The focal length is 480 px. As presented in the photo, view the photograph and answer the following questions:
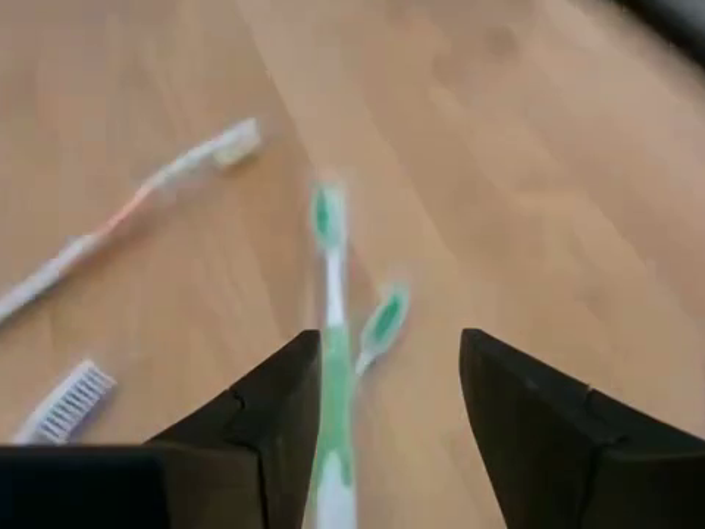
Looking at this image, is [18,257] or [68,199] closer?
[18,257]

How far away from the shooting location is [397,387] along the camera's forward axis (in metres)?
0.201

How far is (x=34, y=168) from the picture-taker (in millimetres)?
254

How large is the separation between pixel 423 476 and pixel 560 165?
206 millimetres

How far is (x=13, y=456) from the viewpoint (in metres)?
0.034

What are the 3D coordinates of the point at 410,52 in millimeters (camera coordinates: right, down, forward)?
(43, -157, 350)

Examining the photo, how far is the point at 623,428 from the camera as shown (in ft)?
0.202

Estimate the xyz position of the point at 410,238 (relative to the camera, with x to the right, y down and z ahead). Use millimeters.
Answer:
(30, -13, 248)

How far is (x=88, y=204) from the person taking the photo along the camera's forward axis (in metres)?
0.242

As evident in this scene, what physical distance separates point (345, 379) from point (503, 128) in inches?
7.92

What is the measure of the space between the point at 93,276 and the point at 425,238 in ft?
0.537

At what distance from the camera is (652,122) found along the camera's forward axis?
1.066ft

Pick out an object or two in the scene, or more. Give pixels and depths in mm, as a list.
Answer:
- green-handled toothbrush (337,369): 202 mm

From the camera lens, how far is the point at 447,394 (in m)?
0.201

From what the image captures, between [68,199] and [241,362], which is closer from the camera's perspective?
[241,362]

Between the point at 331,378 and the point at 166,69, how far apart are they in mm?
242

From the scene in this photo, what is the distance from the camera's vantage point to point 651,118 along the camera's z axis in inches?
12.87
